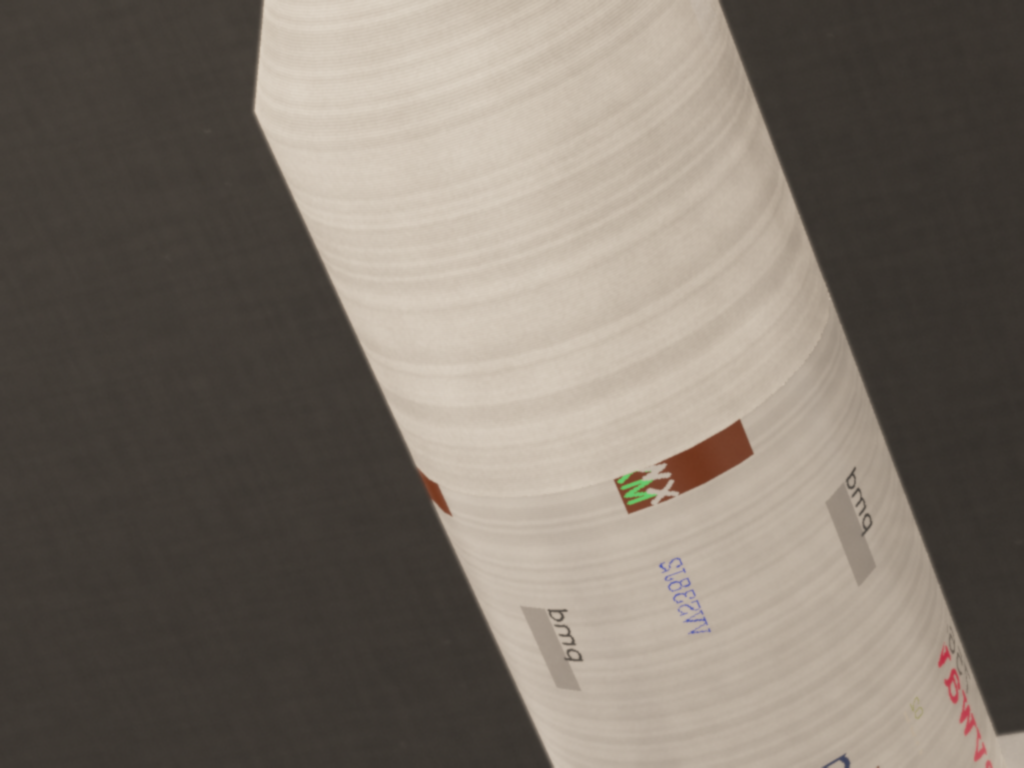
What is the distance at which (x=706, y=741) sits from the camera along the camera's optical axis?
60.3 cm

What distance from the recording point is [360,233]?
56.4 centimetres

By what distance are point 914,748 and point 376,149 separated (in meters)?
0.168

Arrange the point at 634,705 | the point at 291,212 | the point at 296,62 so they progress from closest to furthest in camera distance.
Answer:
1. the point at 296,62
2. the point at 634,705
3. the point at 291,212

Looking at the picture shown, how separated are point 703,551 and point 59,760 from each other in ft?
1.530

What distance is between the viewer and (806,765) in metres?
0.607

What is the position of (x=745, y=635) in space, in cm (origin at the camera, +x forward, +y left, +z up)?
(59.3, -4.4, -4.8)

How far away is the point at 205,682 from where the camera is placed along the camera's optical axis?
97.0cm

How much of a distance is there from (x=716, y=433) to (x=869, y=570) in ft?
0.165

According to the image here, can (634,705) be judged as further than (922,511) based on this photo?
No

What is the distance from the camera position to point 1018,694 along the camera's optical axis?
2.942 ft

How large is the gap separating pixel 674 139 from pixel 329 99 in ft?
0.203

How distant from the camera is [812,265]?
597mm

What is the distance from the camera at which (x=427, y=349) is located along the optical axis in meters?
0.573

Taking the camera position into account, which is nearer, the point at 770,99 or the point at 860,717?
the point at 860,717

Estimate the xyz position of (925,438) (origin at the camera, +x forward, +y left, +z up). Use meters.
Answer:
(0.857, -0.114, -0.015)

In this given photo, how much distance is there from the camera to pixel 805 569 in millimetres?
593

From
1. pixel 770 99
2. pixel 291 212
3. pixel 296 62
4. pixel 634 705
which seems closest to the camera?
pixel 296 62

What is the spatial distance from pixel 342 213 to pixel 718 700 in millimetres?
120

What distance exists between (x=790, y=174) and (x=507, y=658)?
0.781ft

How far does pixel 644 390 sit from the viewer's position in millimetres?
568

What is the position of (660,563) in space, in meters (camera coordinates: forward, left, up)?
(0.584, -0.028, -0.034)
